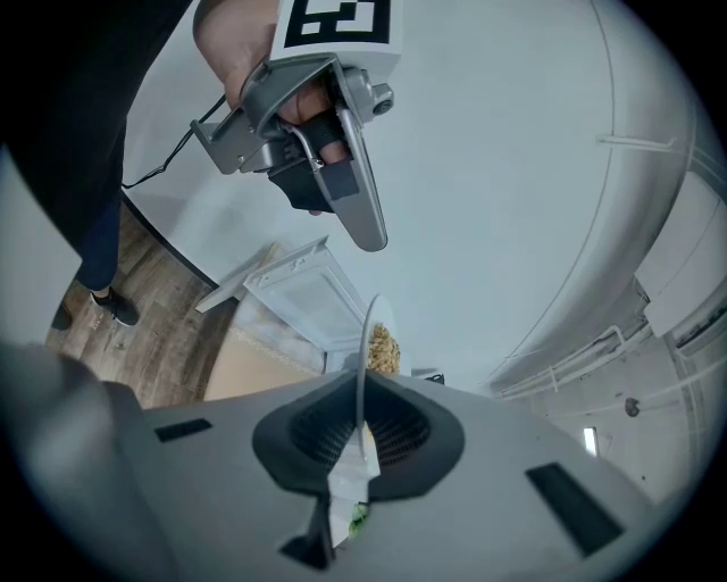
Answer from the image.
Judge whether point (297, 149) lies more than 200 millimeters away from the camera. no
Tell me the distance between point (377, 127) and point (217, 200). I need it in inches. 24 inches
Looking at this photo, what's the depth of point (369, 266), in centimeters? 74 centimeters
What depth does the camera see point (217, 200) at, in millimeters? 486 millimeters
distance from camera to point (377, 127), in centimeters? 37 centimeters
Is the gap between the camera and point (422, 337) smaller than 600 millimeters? no
